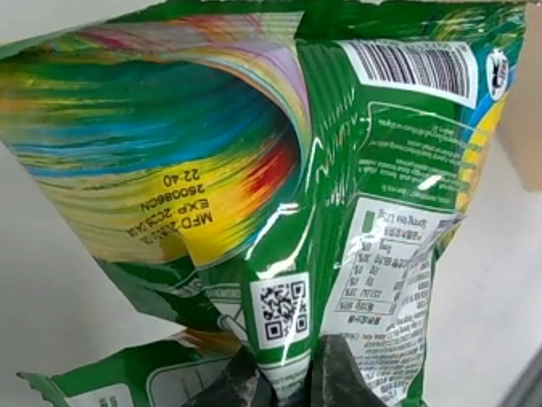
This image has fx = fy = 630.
In terms of distance from the camera, does point (328, 250) exceed point (126, 390)? (yes/no) -> No.
In terms of distance from the camera, does point (325, 36) exceed point (460, 312)? (yes/no) -> No.
In terms of distance from the camera, does point (472, 399) exceed point (12, 251)? (yes/no) -> Yes.
depth from camera for point (234, 29)
Report lengths in meters. Round it. Digits only. -> 0.13
